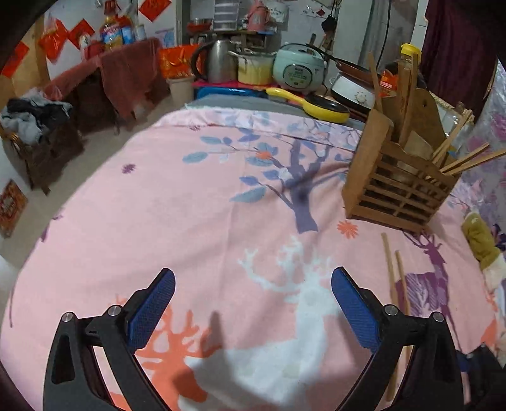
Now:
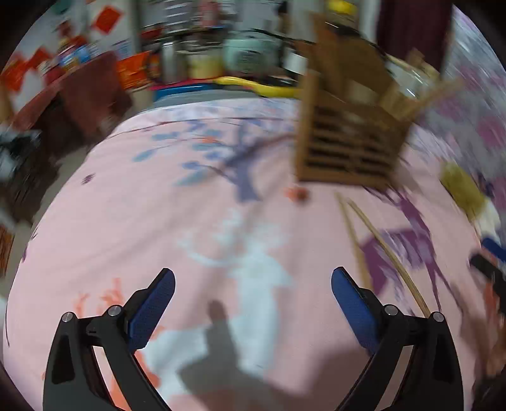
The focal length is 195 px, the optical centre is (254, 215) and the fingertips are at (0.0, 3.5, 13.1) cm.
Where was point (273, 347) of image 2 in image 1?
[318, 368]
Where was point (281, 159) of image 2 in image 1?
[333, 190]
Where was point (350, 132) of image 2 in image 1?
[403, 179]
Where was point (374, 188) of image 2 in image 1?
[409, 232]
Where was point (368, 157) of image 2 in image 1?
[412, 205]
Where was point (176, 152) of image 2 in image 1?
[232, 162]
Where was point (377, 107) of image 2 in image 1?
[430, 161]
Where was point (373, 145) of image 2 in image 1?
[419, 194]
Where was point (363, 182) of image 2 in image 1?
[403, 226]
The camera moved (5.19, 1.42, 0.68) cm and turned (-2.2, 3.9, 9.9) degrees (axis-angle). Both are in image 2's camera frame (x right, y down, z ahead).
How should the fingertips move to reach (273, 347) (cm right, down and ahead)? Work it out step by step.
Same point in image 1: (318, 368)
Lens distortion: too large to triangulate
Depth ≈ 12.0 cm
Right of the camera ≈ 1.5 cm
Down from the camera ≈ 9.8 cm
From the fingertips = (right, down, depth) - fingertips = (1.5, 9.8, 12.0) - (0.0, 3.5, 13.1) = (1.5, 6.3, -1.1) cm
Between the fingers? no
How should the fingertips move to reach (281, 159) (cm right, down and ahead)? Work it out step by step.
Same point in image 1: (333, 190)
Lens distortion: too large to triangulate
Depth ≈ 26.8 cm
Right of the camera ≈ 3.9 cm
Down from the camera ≈ -8.0 cm
From the fingertips = (right, down, depth) - fingertips = (3.9, -8.0, 26.8) - (0.0, 3.5, 13.1) = (3.9, -11.5, 13.7) cm
Between the fingers? no
